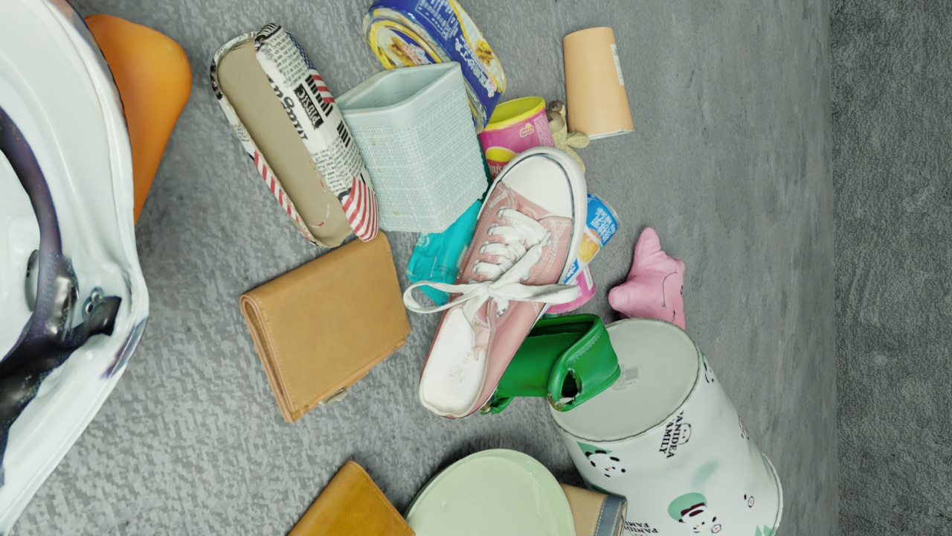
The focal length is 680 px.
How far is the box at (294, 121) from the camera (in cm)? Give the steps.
Edges: (243, 33), (368, 240)
Actual span across the view ~ 16.9 cm
Span in pixels = sqrt((368 - 243)**2 + (240 - 33)**2) = 242 px
Distance = focal length * actual span / span in pixels = 680 * 16.9 / 242 = 47.5 cm
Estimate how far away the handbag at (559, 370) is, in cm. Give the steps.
Edges: (482, 413), (601, 320)
Actual span across the view ~ 15.2 cm
Span in pixels = sqrt((601 - 482)**2 + (413 - 320)**2) = 151 px
Distance = focal length * actual span / span in pixels = 680 * 15.2 / 151 = 68.5 cm
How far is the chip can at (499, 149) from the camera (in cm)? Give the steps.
Edges: (506, 101), (589, 300)
Actual span across the view ~ 21.7 cm
Span in pixels = sqrt((589 - 506)**2 + (300 - 101)**2) = 216 px
Distance = focal length * actual span / span in pixels = 680 * 21.7 / 216 = 68.3 cm
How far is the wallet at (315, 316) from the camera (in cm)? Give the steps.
Edges: (260, 361), (401, 293)
Actual span across the view ~ 12.1 cm
Span in pixels = sqrt((401 - 260)**2 + (361 - 293)**2) = 157 px
Distance = focal length * actual span / span in pixels = 680 * 12.1 / 157 = 52.4 cm
